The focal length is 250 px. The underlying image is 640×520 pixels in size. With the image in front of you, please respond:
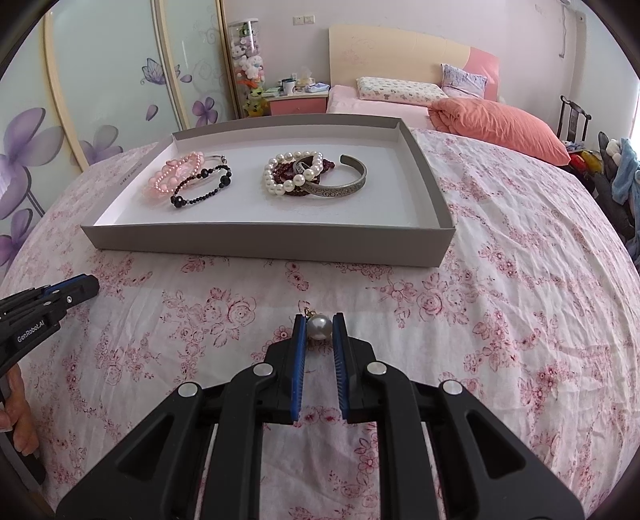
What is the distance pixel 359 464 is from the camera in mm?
81

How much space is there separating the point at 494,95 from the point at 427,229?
2356 mm

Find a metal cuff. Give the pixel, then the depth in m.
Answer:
[340, 182], 0.211 m

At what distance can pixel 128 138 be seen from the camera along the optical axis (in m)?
0.832

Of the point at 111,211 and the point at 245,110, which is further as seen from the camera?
the point at 245,110

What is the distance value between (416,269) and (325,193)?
0.306ft

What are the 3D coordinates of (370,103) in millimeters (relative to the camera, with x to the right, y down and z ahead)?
(313, -971, 1292)

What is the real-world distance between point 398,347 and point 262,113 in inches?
82.71

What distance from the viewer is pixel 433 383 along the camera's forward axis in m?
0.103

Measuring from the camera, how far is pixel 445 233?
124 mm

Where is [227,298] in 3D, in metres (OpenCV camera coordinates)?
(-0.057, 0.024, 0.143)

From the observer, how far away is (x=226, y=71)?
1.533 metres

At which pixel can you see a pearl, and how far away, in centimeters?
(319, 327), 11.8 centimeters

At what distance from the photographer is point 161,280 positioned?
5.99 inches

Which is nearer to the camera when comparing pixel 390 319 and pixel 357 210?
pixel 390 319

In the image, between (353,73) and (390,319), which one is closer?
(390,319)

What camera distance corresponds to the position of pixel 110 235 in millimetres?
156

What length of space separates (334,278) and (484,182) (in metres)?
0.210

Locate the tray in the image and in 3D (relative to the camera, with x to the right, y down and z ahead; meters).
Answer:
[260,240], at (-0.035, -0.011, 0.143)

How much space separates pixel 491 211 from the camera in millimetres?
184
